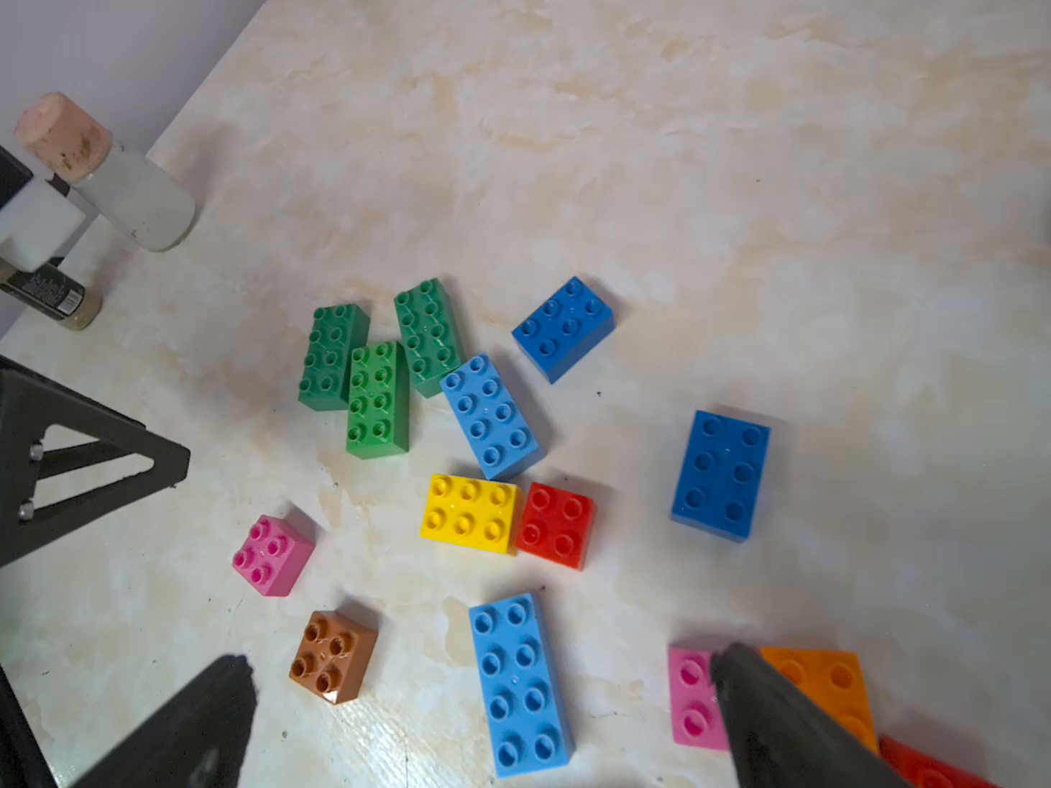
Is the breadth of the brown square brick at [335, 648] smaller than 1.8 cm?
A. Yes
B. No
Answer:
B
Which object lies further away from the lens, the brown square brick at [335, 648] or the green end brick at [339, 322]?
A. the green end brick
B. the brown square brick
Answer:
A
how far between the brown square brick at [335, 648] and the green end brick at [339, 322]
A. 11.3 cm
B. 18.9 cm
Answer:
B
